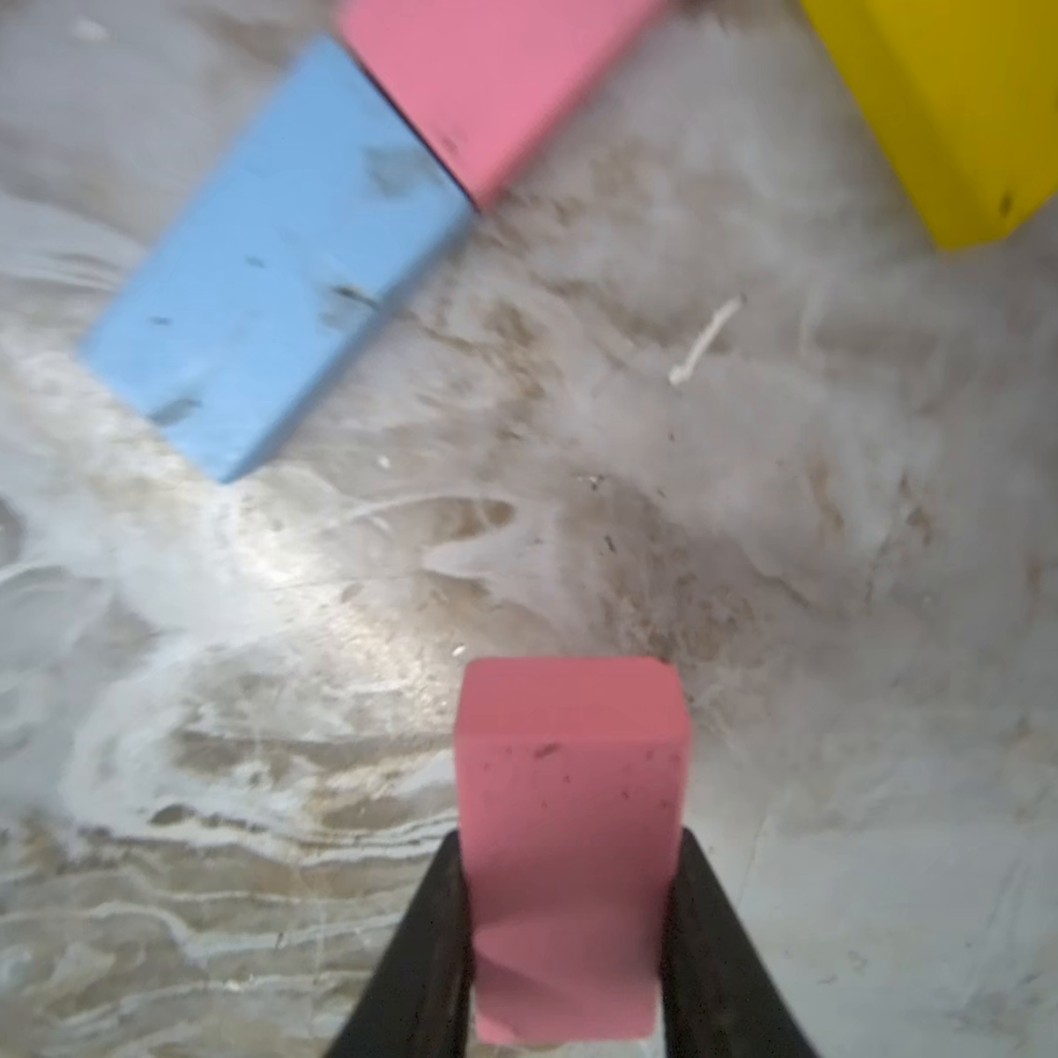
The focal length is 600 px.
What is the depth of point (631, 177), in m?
0.10
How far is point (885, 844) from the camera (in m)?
0.15
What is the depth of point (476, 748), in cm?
7.3
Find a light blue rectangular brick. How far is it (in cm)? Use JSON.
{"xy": [327, 211], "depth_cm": 9.1}
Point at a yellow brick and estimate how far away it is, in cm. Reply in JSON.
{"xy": [997, 90], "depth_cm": 9.2}
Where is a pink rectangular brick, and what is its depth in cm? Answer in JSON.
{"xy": [486, 71], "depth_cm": 8.7}
